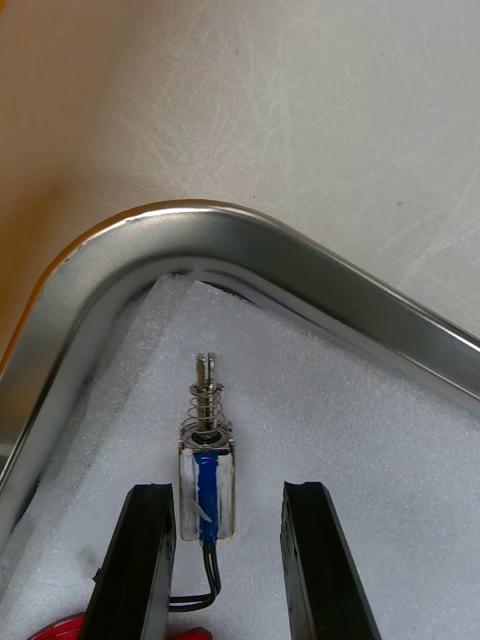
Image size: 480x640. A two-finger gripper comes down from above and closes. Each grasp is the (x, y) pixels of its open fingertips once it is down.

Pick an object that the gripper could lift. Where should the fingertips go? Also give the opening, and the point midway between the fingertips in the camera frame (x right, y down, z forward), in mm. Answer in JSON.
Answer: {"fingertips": [[147, 498], [270, 496]], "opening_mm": 38, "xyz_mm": [-7, 57, 119]}

